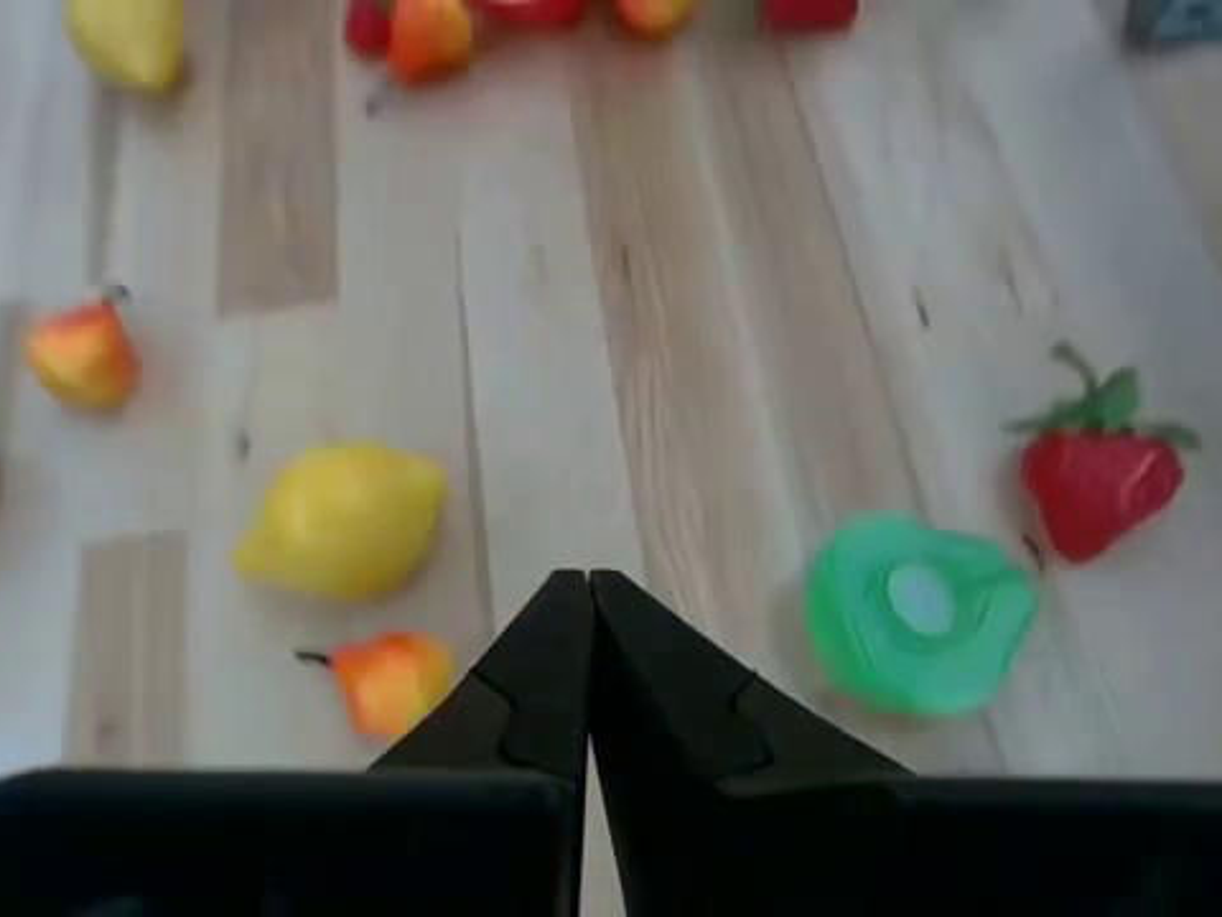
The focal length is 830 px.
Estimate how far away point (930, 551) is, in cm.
20.3
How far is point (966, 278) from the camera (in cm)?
24.7
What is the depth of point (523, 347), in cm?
26.4
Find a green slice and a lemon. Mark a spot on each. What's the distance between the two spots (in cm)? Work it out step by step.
Green slice: pixel (920, 607), depth: about 19.5 cm
Lemon: pixel (342, 520), depth: about 21.6 cm
Gap across the image: about 14.2 cm
Depth gap = 21.6 - 19.5 = 2.1 cm
Distance = sqrt(gap across the image^2 + depth gap^2) = sqrt(14.2^2 + 2.1^2) = 14.4 cm
